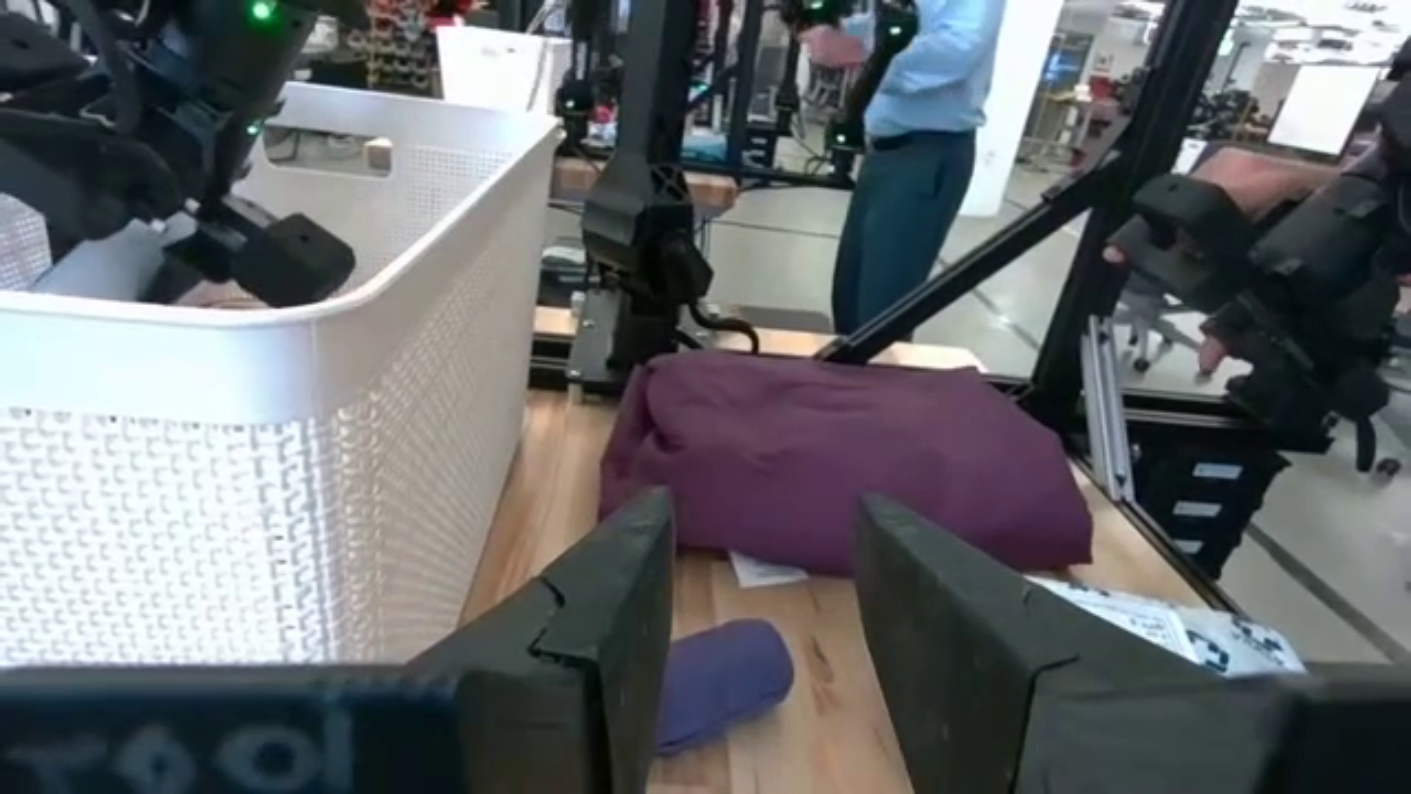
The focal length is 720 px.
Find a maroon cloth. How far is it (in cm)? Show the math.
Position in the image: (772, 437)
Edges: (607, 452), (1074, 482)
Size in pixels = √((1074 - 607)² + (482 - 452)²) = 468 px
True size ≈ 30.4 cm
Distance = focal length × true size / size in pixels = 720 × 30.4 / 468 = 46.8 cm
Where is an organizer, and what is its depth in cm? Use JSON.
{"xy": [256, 455], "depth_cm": 15.5}
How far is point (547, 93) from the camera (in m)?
1.748
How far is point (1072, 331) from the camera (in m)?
0.609
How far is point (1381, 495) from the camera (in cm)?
269.2
